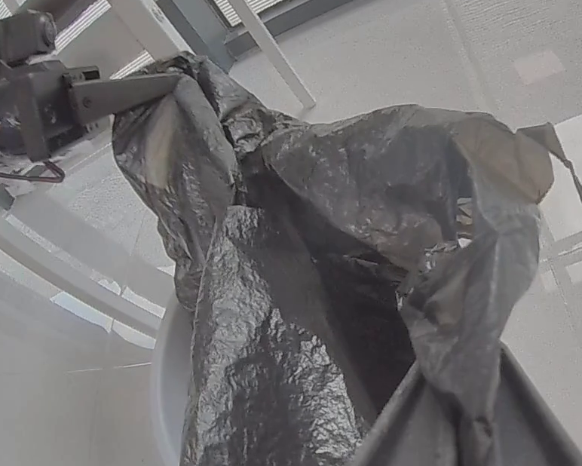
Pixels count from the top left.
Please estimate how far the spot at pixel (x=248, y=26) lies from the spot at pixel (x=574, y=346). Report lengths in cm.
Close to 69.1 cm.
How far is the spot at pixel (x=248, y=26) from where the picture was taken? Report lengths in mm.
Maybe 660 mm.
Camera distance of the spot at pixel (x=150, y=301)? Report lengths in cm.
77.9 cm from the camera.
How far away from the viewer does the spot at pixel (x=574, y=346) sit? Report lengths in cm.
Around 31.3 cm.
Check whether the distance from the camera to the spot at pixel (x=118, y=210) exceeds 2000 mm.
No
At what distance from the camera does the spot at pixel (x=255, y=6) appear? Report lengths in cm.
Roughly 109.9 cm from the viewpoint.
